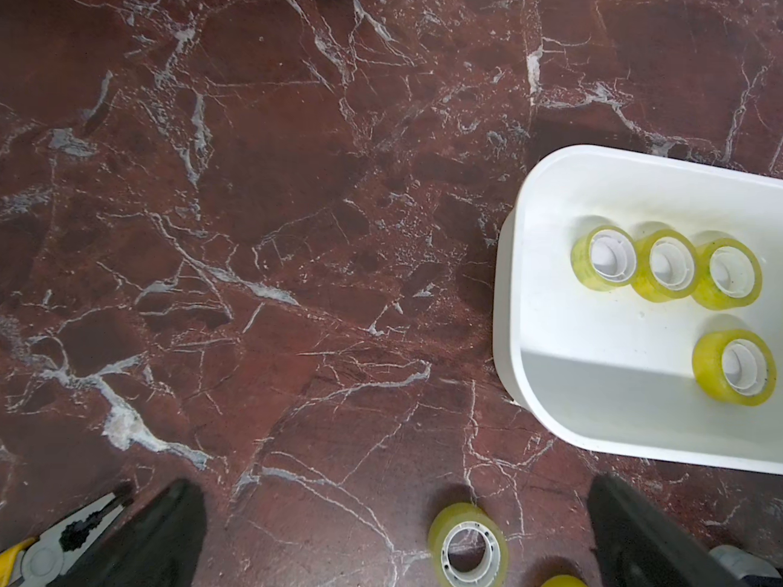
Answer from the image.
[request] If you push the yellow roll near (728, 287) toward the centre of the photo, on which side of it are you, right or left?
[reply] right
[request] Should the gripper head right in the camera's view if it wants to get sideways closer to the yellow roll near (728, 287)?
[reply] yes
